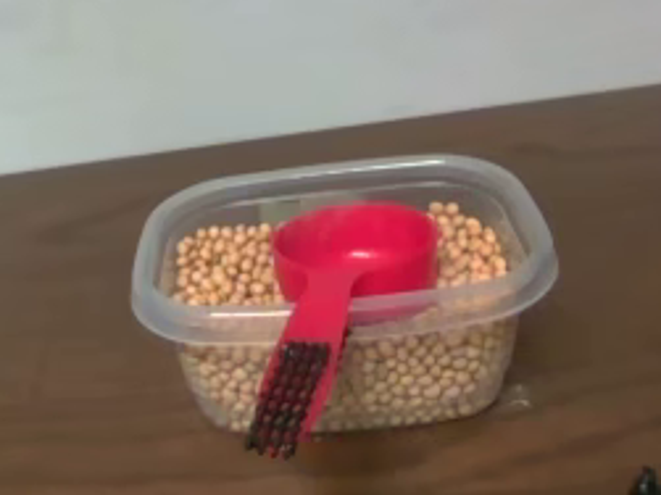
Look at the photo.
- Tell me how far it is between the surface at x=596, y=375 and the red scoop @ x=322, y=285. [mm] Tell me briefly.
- The real-world distance between the surface at x=596, y=375 and the red scoop @ x=322, y=285 is approximately 140 millimetres.
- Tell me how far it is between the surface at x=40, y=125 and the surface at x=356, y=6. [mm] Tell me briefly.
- The real-world distance between the surface at x=40, y=125 and the surface at x=356, y=6 is approximately 235 millimetres.
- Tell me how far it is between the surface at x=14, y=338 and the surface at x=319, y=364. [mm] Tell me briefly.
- The real-world distance between the surface at x=14, y=338 and the surface at x=319, y=364 is approximately 227 millimetres.
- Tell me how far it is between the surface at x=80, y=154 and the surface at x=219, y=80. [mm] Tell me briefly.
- The real-world distance between the surface at x=80, y=154 and the surface at x=219, y=80 is approximately 117 millimetres.
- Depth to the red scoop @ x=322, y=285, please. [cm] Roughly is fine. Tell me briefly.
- The red scoop @ x=322, y=285 sits 30 centimetres from the camera.
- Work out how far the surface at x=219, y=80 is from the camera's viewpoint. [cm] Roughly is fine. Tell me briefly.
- The surface at x=219, y=80 has a depth from the camera of 60 centimetres.
